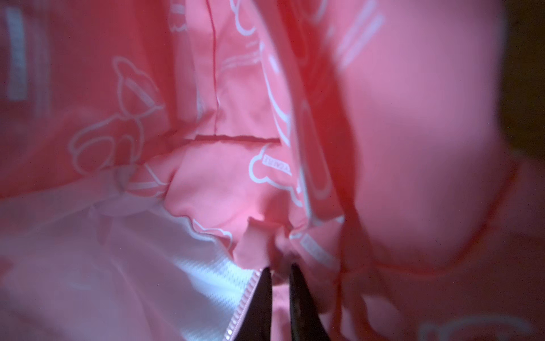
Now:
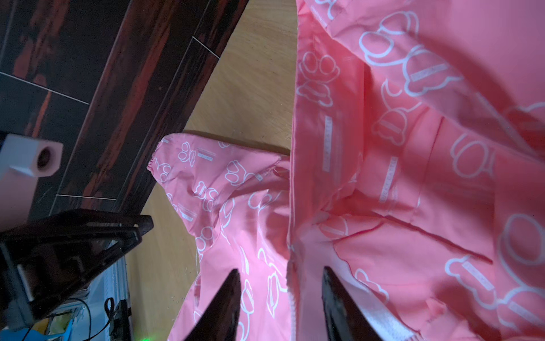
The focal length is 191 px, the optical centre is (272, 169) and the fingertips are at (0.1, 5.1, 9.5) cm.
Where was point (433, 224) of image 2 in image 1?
[234, 122]
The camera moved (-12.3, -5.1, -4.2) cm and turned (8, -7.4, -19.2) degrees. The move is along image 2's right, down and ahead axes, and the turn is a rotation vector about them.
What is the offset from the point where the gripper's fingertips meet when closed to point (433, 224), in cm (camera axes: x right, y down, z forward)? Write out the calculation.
In image 1: (234, 122)
Lens distortion: small
With the camera's turn undone = (234, 122) rotated by (-8, 7.4, 19.2) degrees = (272, 144)
Shift in x = 272 − 433 = -161 px
Pixels from centre = 272 − 272 = 0 px
Depth = (focal length × move right − pixels from centre × move ahead) ÷ shift = (191 × (-12.3) − 0 × (-4.2)) ÷ (-161) = (-2349.3 − 0) ÷ (-161) = -2349.3 ÷ (-161) = 14.6 cm
Right of the camera ≈ 12.4 cm
Down from the camera ≈ 3.9 cm
Offset = (right, down, depth) − fingertips = (12.4, 3.9, 14.6) − (0.1, 5.1, 9.5) = (12.3, -1.2, 5.1) cm
Would the fingertips close on that exact spot? no
